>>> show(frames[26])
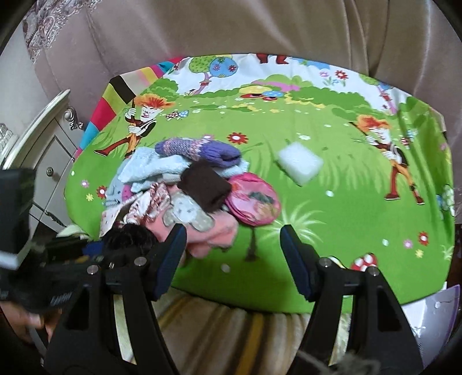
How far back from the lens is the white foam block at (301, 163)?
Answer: 24.2cm.
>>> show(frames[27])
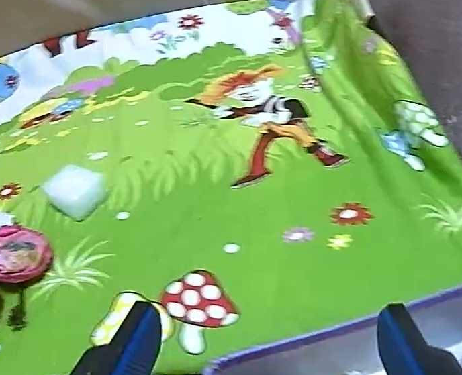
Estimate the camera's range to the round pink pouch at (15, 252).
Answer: 33.4cm.
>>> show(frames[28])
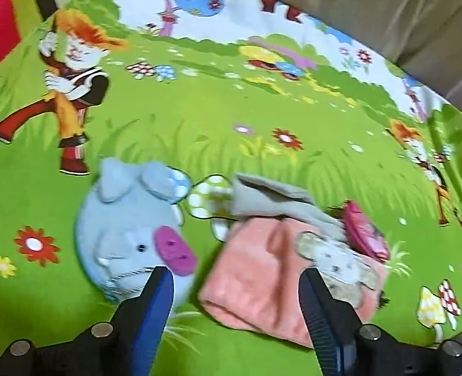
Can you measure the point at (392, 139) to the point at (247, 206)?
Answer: 39.3cm.
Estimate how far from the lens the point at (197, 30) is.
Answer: 46.0cm.
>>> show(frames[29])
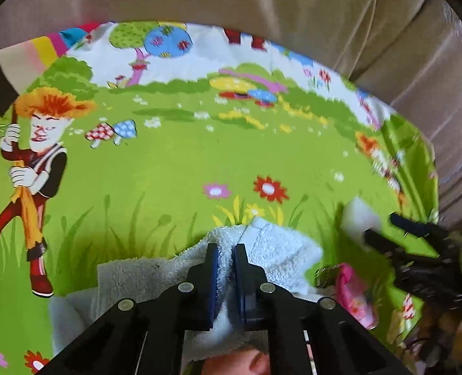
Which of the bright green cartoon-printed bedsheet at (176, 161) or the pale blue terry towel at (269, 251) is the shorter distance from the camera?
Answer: The pale blue terry towel.
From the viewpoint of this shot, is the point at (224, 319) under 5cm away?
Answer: No.
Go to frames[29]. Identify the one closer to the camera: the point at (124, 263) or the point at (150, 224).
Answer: The point at (124, 263).
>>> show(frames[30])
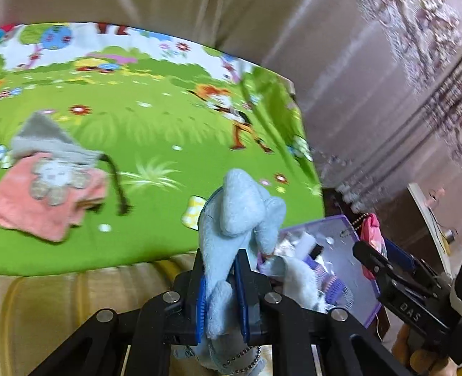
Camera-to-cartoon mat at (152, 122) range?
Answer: 35.7cm.
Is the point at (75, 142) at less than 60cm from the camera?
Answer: Yes.
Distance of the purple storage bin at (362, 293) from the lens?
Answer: 41.6cm.
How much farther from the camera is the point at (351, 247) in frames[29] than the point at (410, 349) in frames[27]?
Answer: 10.6cm.
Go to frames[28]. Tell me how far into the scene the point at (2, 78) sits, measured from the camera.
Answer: 20.5cm.
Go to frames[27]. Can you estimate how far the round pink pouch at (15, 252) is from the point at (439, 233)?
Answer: 37.1cm.
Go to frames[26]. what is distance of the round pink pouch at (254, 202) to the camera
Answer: 20.5cm.
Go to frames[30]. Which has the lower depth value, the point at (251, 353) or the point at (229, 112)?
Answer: The point at (251, 353).
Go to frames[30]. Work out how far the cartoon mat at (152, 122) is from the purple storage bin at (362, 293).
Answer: 58.8cm.
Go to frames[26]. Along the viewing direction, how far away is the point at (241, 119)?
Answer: 36.3cm.
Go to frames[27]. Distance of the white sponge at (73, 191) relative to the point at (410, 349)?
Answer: 37.2cm.
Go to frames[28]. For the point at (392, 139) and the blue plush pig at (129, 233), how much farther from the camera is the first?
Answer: 29.2cm.
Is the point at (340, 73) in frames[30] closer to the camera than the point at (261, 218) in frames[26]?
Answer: No.
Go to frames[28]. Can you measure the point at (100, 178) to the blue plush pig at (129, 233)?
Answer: 4.8cm.
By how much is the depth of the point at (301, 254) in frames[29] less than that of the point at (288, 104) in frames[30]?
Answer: 38.4cm.
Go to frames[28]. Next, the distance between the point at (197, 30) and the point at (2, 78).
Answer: 34.2cm.
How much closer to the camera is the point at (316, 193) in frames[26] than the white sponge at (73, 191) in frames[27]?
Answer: 16.0cm.
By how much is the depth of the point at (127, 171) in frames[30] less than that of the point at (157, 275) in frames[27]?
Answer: 6.1cm.
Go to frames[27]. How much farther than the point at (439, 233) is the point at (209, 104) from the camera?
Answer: 22.4cm.
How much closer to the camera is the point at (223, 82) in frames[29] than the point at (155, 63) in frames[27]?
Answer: 36.6cm.
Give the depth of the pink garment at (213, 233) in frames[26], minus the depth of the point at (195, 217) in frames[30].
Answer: -10.9cm.
